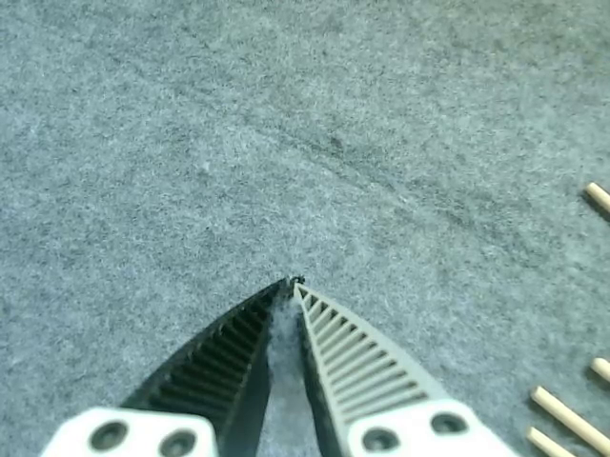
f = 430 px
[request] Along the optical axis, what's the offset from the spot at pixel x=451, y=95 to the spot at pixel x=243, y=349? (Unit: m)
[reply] -0.095 m
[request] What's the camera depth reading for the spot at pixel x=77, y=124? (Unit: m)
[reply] 0.206 m
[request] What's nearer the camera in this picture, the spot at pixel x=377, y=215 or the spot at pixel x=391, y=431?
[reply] the spot at pixel x=391, y=431
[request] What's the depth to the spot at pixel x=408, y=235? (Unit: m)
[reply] 0.181 m
